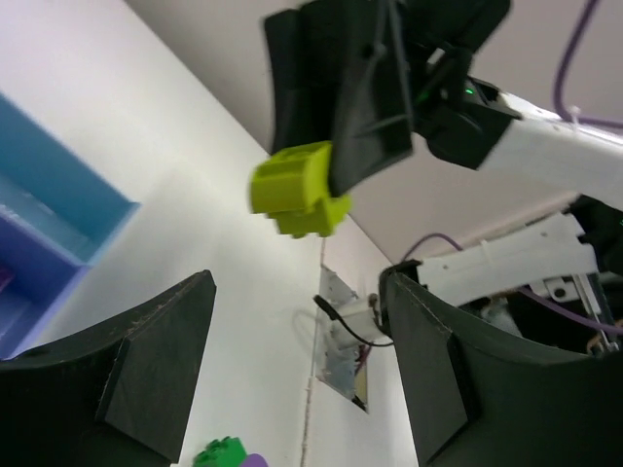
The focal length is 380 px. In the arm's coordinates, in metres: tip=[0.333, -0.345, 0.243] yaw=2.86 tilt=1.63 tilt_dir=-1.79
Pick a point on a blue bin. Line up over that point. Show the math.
Blue bin: pixel (61, 214)
Spot straight below the gripper: (48, 425)
Error right in the picture ≈ -0.066 m (measured parallel to the ground, though from here the point appears right of the landing spot)
Error up in the picture ≈ 0.146 m
Picture right, in the arm's axes = (cos(yaw), sin(yaw)) = (cos(2.86), sin(2.86)) = (-0.961, 0.278)
Picture up, in the arm's axes = (-sin(yaw), cos(yaw)) = (-0.278, -0.961)
Move = error right × picture right + error up × picture up = -0.066 × (-0.961, 0.278) + 0.146 × (-0.278, -0.961) = (0.023, -0.159) m
Target = tip + move = (0.333, -0.345) + (0.023, -0.159) = (0.356, -0.504) m
Length of the move = √(0.023² + (-0.159)²) = 0.161 m
Already lined up (within 0.02 m)? 0.161 ≥ 0.02, so no
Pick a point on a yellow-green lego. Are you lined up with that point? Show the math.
Yellow-green lego: pixel (290, 194)
Spot straight below the gripper: (48, 425)
Error right in the picture ≈ -0.011 m (measured parallel to the ground, though from here the point appears right of the landing spot)
Error up in the picture ≈ 0.041 m
Picture right, in the arm's axes = (cos(yaw), sin(yaw)) = (cos(2.86), sin(2.86)) = (-0.961, 0.278)
Picture up, in the arm's axes = (-sin(yaw), cos(yaw)) = (-0.278, -0.961)
Move = error right × picture right + error up × picture up = -0.011 × (-0.961, 0.278) + 0.041 × (-0.278, -0.961) = (-0.001, -0.042) m
Target = tip + move = (0.333, -0.345) + (-0.001, -0.042) = (0.332, -0.387) m
Length of the move = √((-0.001)² + (-0.042)²) = 0.042 m
Lined up (within 0.02 m)? 0.042 ≥ 0.02, so no
